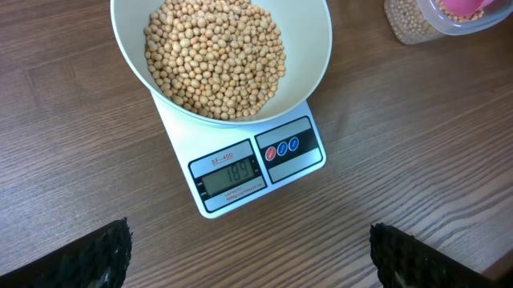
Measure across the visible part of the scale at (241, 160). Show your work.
Physical size ≈ 14.9 cm
Edges: (178, 158), (307, 107)
Size in pixels = sqrt((307 - 178)^2 + (158 - 107)^2) = 139 px
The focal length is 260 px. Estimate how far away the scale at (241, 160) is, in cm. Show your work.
Distance from the camera = focal length * physical size / size in pixels = 260 * 14.9 / 139 = 27.9 cm
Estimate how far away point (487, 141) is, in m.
0.385
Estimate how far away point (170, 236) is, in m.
0.260
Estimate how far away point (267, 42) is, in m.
0.259
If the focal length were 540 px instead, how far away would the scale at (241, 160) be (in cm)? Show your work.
Distance from the camera = focal length * physical size / size in pixels = 540 * 14.9 / 139 = 57.9 cm
